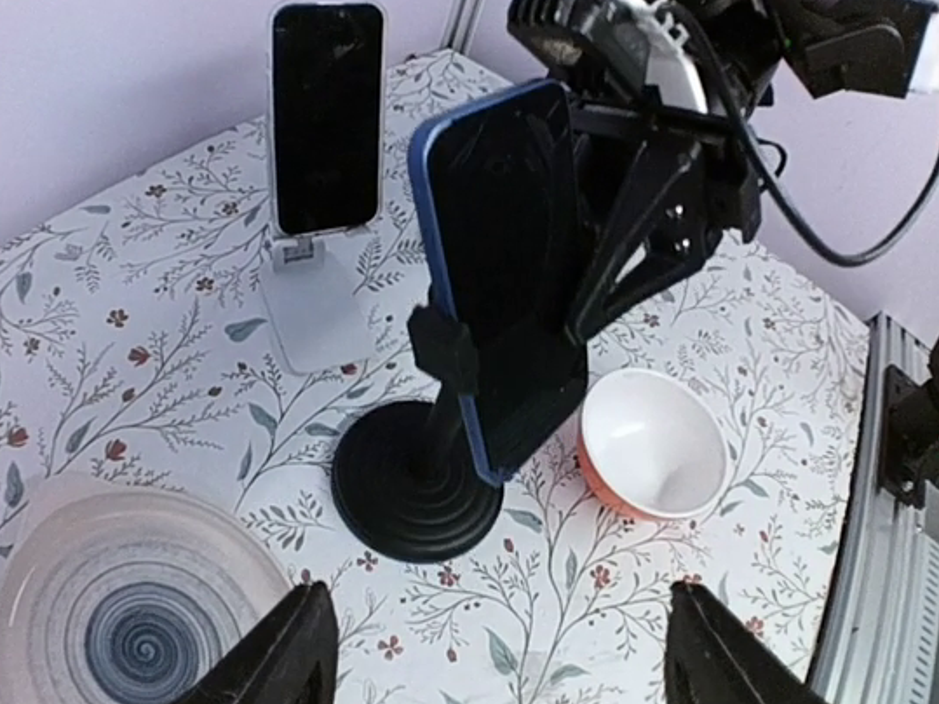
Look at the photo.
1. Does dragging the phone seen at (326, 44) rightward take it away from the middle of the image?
no
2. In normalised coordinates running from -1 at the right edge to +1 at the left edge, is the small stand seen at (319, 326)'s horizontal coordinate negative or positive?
positive
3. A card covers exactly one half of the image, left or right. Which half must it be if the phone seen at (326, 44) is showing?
right
